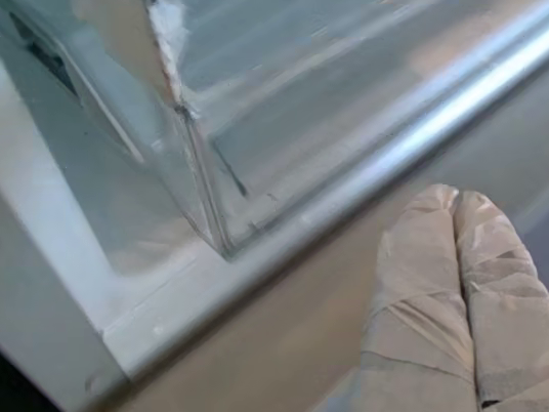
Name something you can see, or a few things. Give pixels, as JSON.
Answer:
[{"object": "wide transparent plastic fridge drawer", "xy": [311, 67]}]

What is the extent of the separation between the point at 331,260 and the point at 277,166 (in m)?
0.058

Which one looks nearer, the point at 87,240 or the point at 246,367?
the point at 87,240

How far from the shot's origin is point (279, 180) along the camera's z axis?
1.104ft

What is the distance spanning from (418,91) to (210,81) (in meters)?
0.112

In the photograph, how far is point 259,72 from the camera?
1.125ft

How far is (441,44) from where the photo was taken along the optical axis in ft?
1.231

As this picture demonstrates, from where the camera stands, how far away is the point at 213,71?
1.106 ft

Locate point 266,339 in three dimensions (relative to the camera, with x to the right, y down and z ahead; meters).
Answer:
(-0.003, 0.065, 0.330)

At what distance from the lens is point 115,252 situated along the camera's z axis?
0.296 meters

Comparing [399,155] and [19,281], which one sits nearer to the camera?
[19,281]

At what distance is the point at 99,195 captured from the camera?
0.304 metres

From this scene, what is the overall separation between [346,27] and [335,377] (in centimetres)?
18.6

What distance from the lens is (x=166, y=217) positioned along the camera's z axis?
1.025 feet

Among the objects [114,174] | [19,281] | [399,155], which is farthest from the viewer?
[399,155]

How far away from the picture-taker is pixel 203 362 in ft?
1.067

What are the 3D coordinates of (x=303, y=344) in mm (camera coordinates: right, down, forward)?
(14, 67, 326)
